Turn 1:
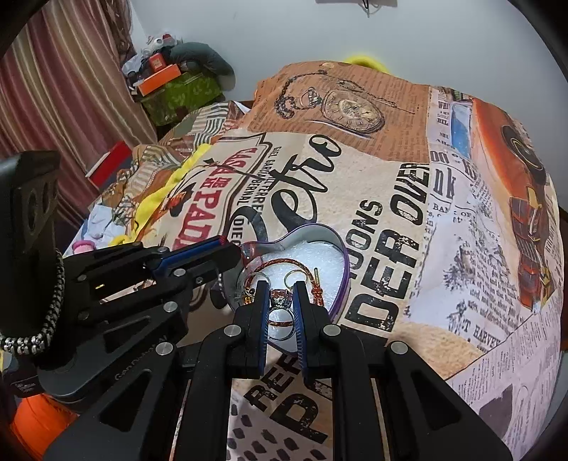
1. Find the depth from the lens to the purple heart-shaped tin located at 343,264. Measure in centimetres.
15.7 cm
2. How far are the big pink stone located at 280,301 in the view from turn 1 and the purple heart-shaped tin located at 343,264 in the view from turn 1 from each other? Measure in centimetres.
5.8 cm
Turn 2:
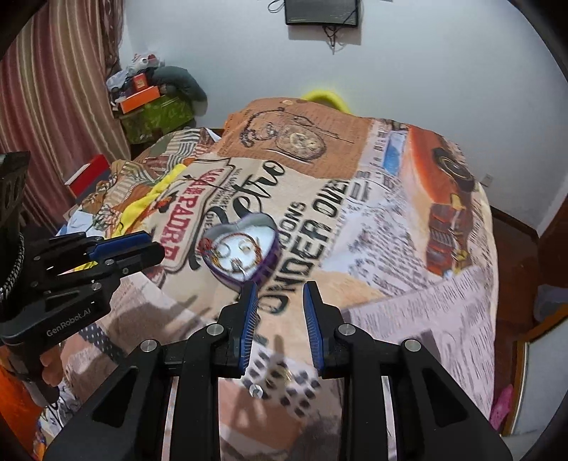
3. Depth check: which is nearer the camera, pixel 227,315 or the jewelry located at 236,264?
Pixel 227,315
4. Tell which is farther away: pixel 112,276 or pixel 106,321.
Pixel 106,321
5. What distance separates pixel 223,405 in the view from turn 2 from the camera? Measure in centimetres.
14.5 cm
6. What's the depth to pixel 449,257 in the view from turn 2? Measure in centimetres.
26.5 cm
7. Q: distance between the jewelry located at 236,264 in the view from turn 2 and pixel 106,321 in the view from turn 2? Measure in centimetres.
20.5 cm
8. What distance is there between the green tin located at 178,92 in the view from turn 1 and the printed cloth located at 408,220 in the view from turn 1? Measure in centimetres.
148.4 cm
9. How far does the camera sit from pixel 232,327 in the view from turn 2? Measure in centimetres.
8.0 cm
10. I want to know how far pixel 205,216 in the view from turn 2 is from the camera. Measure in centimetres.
33.2 cm
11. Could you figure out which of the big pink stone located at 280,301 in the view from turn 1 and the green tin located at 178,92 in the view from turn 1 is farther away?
The green tin
